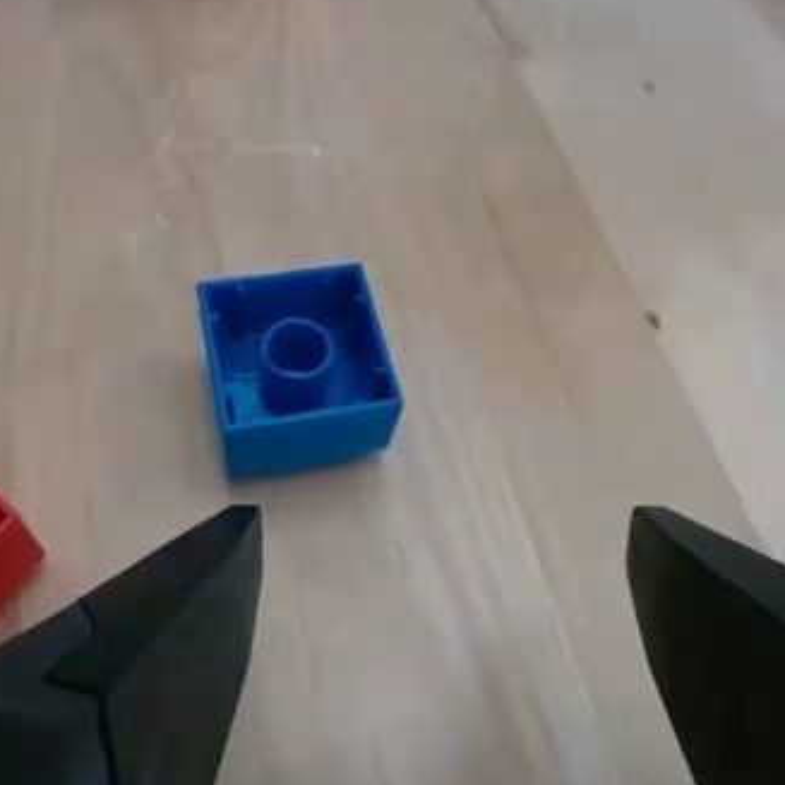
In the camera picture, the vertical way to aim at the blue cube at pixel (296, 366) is up.
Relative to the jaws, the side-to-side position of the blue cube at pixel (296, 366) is 24 millimetres to the left.
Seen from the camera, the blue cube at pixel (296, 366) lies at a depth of 147 millimetres.
